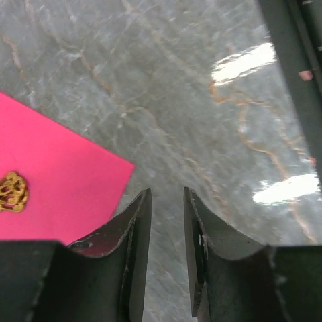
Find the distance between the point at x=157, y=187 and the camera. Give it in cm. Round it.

18

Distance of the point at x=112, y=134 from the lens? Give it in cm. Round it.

18

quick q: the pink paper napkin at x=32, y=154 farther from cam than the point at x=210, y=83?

yes

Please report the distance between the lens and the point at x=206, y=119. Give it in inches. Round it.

7

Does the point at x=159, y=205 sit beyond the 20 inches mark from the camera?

no

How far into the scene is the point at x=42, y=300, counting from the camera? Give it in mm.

34

